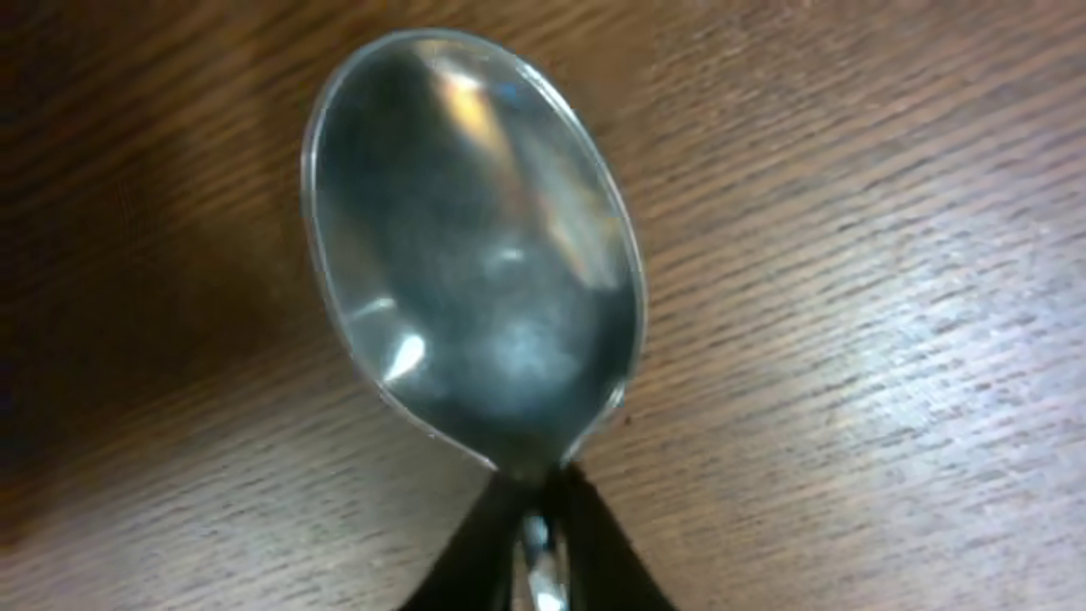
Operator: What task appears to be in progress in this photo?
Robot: The gripper appears to be grasping or handling a spoon by its handle.
Operator: 22 mm of clearance, enough for the metal spoon @ (475, 255)? True or false?
Robot: False.
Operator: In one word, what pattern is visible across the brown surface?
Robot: Woodgrain
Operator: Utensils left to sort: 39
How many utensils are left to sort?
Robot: There are 39 utensils left to sort.
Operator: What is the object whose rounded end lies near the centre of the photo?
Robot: A metal spoon
Operator: wondering how long the metal spoon @ (475, 255) is
Roughly is fine.
Robot: 70 mm.
